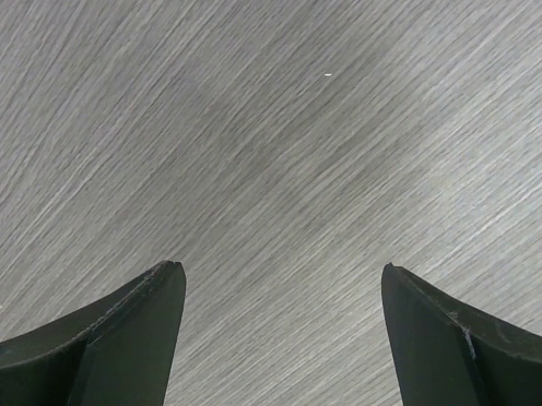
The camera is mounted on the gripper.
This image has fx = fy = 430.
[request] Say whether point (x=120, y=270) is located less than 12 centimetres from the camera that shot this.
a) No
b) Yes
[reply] a
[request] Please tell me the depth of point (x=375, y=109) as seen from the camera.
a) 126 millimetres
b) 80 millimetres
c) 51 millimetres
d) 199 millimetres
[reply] d
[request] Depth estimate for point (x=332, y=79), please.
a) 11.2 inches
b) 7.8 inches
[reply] b
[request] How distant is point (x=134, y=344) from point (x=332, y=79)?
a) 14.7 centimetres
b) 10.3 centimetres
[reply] a
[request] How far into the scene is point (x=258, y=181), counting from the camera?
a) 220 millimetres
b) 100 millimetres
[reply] a
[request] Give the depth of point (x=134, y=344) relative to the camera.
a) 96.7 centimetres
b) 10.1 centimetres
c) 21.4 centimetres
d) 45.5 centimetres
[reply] b
